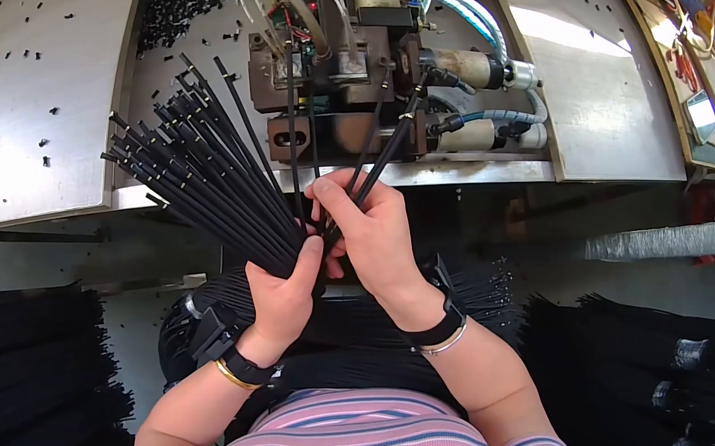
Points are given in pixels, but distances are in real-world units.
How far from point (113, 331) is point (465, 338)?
3.820 feet

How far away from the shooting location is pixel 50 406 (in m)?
0.387

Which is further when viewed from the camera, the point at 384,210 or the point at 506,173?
the point at 506,173

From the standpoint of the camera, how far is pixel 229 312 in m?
0.316

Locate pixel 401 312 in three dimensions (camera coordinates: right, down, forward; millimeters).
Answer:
(40, 78, 293)

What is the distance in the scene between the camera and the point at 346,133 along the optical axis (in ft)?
0.899

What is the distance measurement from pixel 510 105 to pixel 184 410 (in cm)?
58.5

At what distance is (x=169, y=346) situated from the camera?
0.513 metres

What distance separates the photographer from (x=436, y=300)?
29.5cm

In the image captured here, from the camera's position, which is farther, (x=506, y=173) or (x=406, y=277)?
(x=506, y=173)

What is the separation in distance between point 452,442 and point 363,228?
0.185 m

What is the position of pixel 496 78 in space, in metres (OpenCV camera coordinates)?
(0.137, -0.137, 0.287)

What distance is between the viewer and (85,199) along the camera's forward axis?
0.279 metres

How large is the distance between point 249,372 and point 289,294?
10.4 cm

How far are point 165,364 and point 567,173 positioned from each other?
0.712 metres

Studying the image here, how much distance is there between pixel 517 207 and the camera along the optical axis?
1.042 meters

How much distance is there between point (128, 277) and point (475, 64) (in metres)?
1.133

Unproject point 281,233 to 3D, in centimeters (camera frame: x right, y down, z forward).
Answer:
(-6.1, 0.8, 26.8)

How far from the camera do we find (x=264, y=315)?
0.305 m

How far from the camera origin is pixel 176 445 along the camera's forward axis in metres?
0.266
